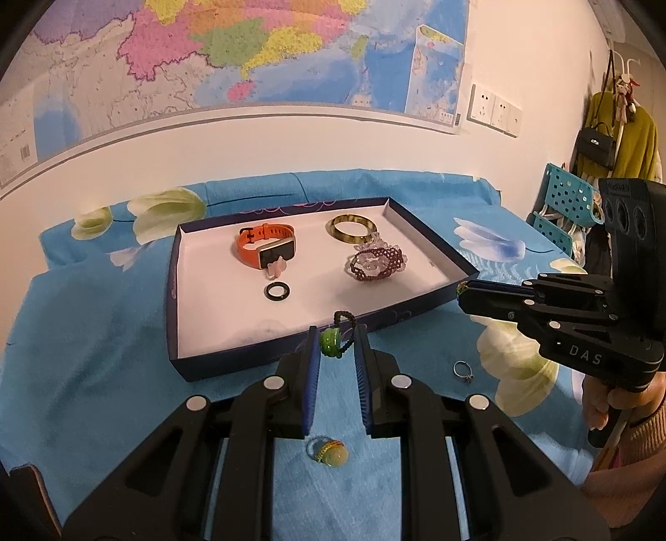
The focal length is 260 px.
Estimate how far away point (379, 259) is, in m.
0.280
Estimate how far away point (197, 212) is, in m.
0.325
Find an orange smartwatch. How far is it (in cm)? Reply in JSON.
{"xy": [257, 258], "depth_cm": 24.6}
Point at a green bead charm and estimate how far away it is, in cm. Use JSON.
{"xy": [329, 341], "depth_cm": 11.9}
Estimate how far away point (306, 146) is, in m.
0.359
